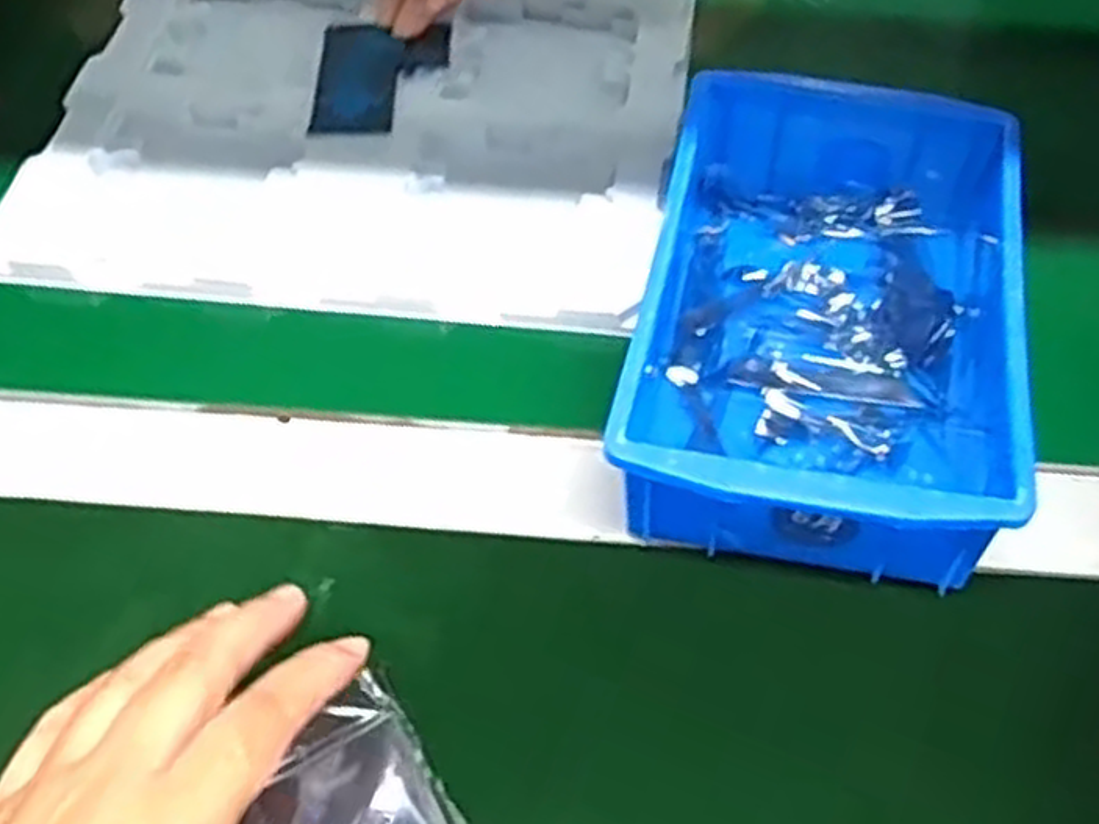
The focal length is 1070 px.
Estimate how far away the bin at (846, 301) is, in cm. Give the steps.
Opposite edges: (822, 79), (822, 570)
Actual size ≈ 18.5 cm
Size in the image = 570 − 79 = 491 px
Distance = focal length × actual size / size in the image = 1070 × 18.5 / 491 = 40.3 cm
